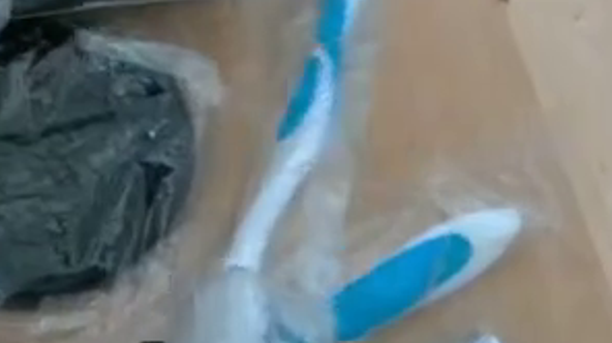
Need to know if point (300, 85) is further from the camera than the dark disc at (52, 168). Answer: Yes
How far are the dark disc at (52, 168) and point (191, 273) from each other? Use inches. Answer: Approx. 1.4 inches
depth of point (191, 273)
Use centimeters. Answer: Approx. 13.1 centimeters
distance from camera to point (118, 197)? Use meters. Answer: Approx. 0.130 meters
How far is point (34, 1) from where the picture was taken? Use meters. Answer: Approx. 0.145 meters
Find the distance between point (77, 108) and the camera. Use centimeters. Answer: Approx. 13.8 centimeters
